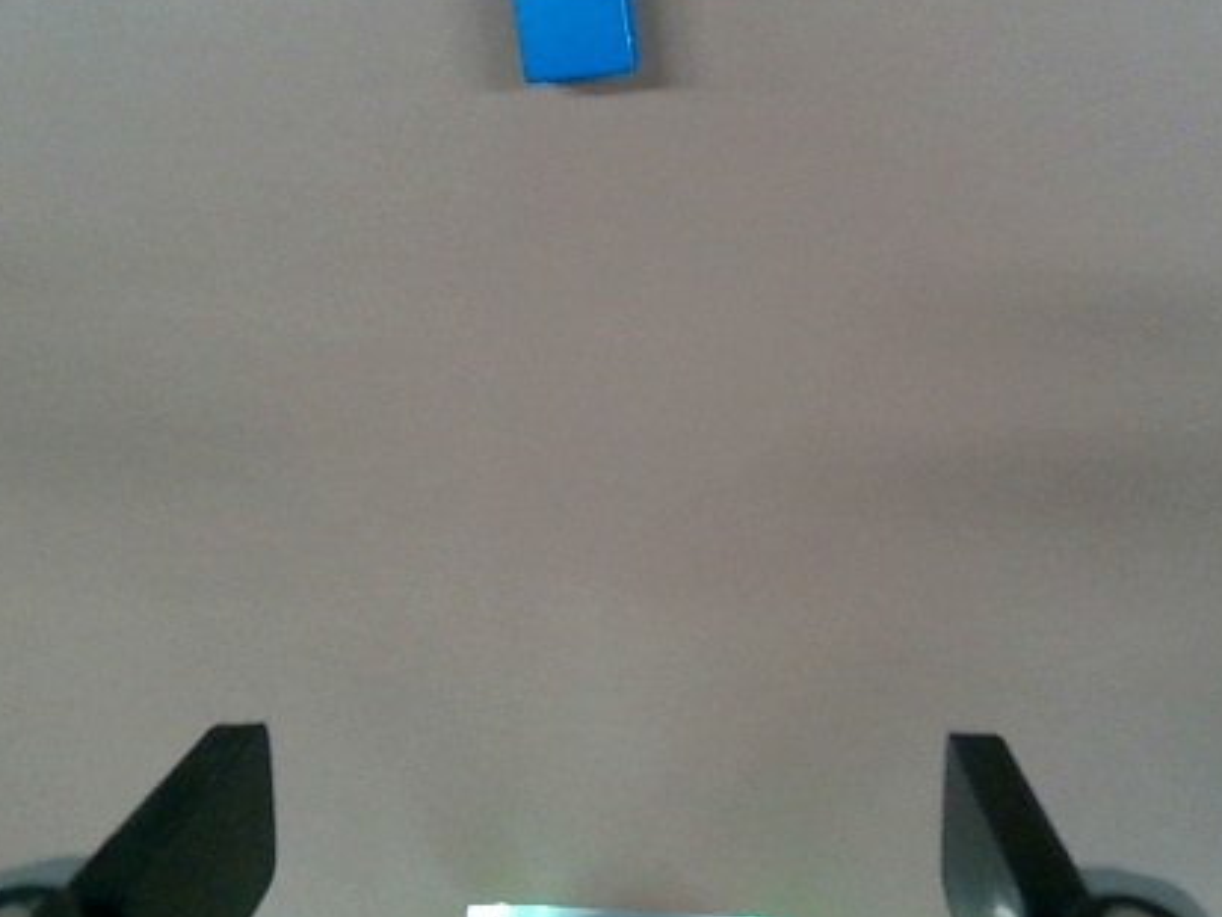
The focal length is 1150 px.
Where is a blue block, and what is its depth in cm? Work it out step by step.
Pixel: (575, 10)
Opposite edges: (520, 27), (634, 12)
Size in pixels = sqrt((634 - 520)**2 + (27 - 12)**2) = 115 px
Actual size ~ 5.1 cm
Depth = focal length * actual size / size in pixels = 1150 * 5.1 / 115 = 51.0 cm
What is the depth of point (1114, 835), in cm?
68.3
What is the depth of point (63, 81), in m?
0.556
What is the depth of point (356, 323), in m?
0.591
